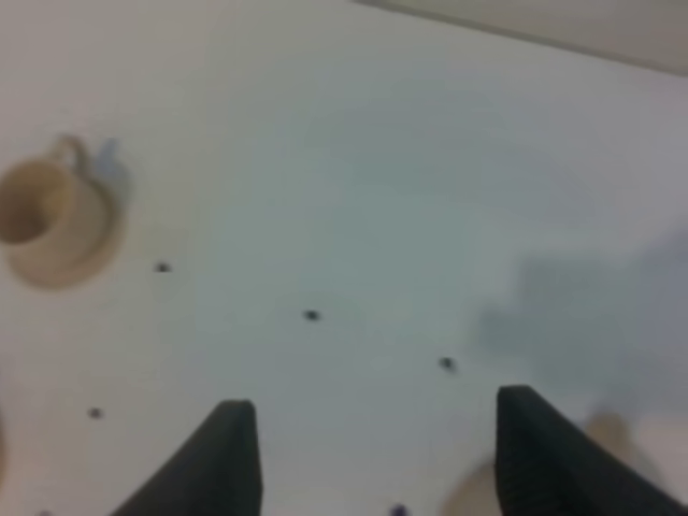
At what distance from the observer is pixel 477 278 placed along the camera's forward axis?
1.121 feet

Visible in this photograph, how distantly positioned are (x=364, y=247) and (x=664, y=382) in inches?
6.31

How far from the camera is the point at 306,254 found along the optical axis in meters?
0.364

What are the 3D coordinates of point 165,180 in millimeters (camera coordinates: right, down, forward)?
(-110, -47, 396)

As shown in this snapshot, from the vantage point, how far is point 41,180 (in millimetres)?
373

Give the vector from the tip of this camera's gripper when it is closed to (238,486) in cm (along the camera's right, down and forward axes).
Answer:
(-1.9, 0.5, -1.9)

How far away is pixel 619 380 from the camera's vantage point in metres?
0.311

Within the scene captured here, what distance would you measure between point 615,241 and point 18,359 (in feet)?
1.081

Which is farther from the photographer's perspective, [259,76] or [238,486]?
[259,76]

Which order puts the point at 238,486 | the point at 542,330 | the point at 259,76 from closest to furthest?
the point at 238,486
the point at 542,330
the point at 259,76

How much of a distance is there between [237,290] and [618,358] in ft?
0.653

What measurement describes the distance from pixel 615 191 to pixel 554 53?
0.307 ft

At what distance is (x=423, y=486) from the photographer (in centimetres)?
31.3

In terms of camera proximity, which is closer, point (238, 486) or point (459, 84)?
point (238, 486)

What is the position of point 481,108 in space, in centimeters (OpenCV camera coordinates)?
(7.7, -8.6, 37.7)

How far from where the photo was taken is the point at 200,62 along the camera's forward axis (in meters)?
0.421

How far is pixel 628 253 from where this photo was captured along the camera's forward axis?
0.331 m

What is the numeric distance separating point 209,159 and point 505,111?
6.94 inches

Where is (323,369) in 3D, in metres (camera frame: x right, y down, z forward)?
(-0.012, 0.058, 0.341)

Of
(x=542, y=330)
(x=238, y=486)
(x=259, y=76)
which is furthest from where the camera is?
(x=259, y=76)

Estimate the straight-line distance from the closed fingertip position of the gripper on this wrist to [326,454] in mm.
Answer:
217

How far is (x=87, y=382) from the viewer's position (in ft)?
1.183

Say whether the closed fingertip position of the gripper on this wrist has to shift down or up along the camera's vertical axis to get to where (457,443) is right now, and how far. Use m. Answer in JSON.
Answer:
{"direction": "down", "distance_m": 0.059}

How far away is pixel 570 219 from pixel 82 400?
0.278m

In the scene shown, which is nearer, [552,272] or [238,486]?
[238,486]

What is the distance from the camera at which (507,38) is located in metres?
0.391

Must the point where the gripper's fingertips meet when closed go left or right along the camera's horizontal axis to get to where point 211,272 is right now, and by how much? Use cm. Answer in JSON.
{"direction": "left", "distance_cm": 7.9}
